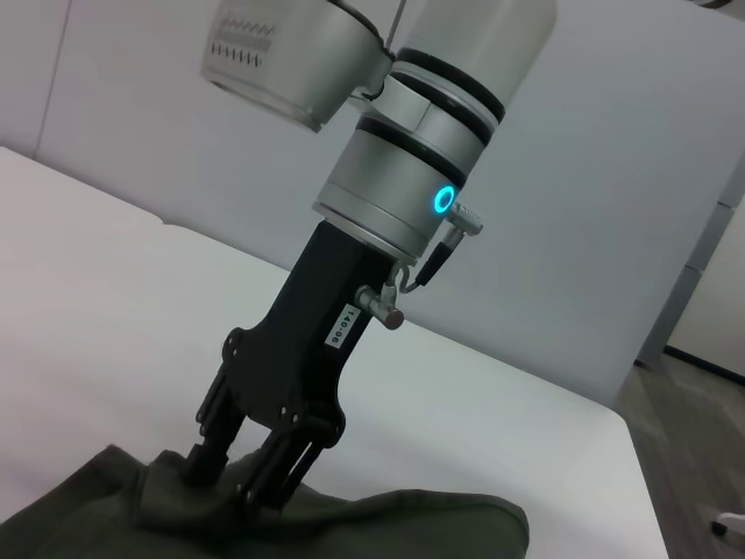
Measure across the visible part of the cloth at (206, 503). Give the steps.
Actual size: about 28.9 cm
Endpoints: (35, 503), (510, 503)
Apparent size = 510 - 35 = 475 px
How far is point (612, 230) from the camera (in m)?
0.76
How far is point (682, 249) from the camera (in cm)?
74.7
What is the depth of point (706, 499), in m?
2.54
